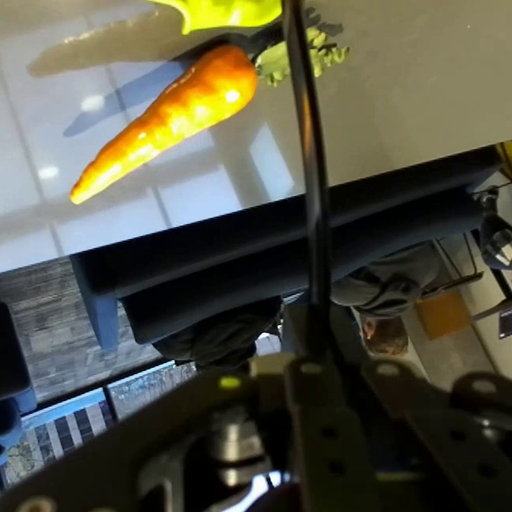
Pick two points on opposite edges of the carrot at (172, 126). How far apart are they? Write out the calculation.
Physical size: about 12.4 cm
Opposite edges: (97, 194), (248, 59)
Size in the image = sqrt((248 - 97)^2 + (194 - 59)^2) = 203 px
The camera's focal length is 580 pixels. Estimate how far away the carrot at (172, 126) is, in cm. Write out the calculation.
Distance from the camera = focal length * physical size / size in the image = 580 * 12.4 / 203 = 35.4 cm
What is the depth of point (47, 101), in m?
0.354
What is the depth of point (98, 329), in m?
2.325
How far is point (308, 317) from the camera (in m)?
0.157
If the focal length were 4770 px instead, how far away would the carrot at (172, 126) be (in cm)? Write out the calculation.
Distance from the camera = focal length * physical size / size in the image = 4770 * 12.4 / 203 = 291.4 cm
